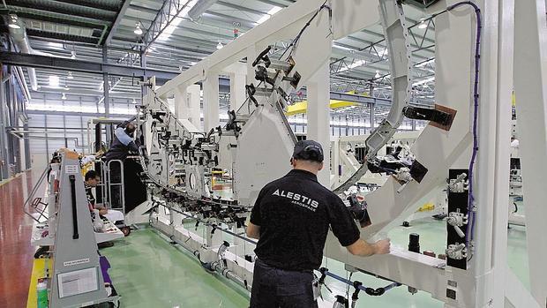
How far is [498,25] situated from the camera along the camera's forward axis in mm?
1364

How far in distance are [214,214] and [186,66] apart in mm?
11379

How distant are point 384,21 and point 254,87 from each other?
4.11 feet

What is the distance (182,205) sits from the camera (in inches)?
175

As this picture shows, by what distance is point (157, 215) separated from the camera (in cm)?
654

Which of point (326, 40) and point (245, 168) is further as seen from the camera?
point (245, 168)

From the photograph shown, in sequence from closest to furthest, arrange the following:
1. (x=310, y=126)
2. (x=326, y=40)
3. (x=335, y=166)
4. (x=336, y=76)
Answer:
(x=326, y=40) < (x=310, y=126) < (x=335, y=166) < (x=336, y=76)

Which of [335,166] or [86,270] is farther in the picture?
[335,166]

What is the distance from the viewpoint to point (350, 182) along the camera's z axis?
6.42 ft

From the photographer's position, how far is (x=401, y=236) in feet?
19.0

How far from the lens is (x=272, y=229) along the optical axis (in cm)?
171

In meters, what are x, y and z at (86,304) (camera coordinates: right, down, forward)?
(-1.69, 1.37, 2.96)

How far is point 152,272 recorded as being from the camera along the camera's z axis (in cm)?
427

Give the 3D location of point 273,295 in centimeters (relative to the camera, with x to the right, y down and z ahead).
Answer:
(0, 73, 169)

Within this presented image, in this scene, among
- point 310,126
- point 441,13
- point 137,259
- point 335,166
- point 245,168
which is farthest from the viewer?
point 335,166

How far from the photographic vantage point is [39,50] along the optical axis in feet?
40.7

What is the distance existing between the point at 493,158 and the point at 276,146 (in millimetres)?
1485

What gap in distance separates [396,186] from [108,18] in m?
9.55

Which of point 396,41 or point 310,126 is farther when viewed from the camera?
point 310,126

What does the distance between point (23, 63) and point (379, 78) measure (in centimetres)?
1344

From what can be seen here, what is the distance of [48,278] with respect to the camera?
3.57m

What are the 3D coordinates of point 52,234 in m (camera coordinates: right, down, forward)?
(-2.19, 0.79, 3.22)

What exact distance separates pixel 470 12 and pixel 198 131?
4.05 meters
